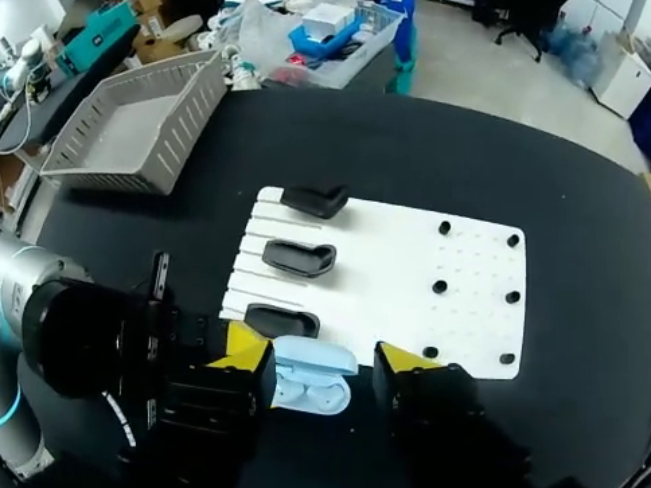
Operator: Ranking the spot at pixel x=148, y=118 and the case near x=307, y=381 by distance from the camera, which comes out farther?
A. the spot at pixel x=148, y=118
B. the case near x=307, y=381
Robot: A
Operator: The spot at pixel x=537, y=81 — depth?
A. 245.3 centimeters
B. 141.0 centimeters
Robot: B
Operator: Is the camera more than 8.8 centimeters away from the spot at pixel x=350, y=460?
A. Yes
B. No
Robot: A
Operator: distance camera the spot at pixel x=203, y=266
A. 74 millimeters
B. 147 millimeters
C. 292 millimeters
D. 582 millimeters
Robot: C
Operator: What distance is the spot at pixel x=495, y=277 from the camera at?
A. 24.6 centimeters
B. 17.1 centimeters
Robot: A
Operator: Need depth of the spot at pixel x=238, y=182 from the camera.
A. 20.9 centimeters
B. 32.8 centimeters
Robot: B
